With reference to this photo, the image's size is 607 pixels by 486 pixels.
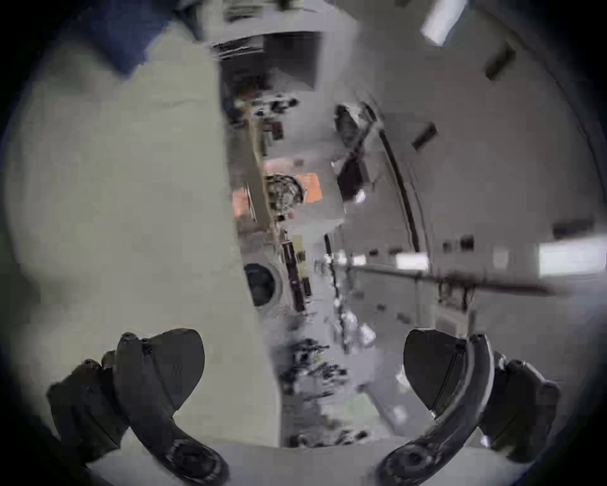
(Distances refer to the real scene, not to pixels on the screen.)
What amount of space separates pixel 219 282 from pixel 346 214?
667.5 cm

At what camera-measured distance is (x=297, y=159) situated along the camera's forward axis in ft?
19.97

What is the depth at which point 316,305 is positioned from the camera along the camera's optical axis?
8515 millimetres

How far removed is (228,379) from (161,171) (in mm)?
519

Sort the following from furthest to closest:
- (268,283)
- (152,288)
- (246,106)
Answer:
(268,283)
(246,106)
(152,288)

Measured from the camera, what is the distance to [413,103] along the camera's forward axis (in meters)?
3.55

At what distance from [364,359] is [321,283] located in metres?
4.17

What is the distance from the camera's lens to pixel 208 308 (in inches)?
15.31

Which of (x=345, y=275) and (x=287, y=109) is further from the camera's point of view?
(x=345, y=275)

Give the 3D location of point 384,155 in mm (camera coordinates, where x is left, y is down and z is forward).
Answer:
(-3141, -3375, 6004)

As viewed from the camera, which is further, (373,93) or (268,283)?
(373,93)

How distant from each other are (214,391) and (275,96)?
4.21 metres

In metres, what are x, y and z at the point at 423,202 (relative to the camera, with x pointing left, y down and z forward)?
(-3.719, -1.247, 4.682)

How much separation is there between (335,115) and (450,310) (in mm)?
6319

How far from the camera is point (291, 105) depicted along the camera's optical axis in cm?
311.8

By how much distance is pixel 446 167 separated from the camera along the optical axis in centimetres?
345.2

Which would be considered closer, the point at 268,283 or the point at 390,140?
the point at 268,283

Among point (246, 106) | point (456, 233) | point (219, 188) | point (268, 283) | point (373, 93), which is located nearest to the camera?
point (219, 188)

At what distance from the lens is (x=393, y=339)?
20.256 ft

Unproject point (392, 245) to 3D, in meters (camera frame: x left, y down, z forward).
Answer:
(-3.837, 0.102, 7.194)

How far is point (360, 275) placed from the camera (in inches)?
349.39

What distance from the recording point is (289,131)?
542.6 centimetres

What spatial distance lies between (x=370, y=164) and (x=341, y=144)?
1.55 meters
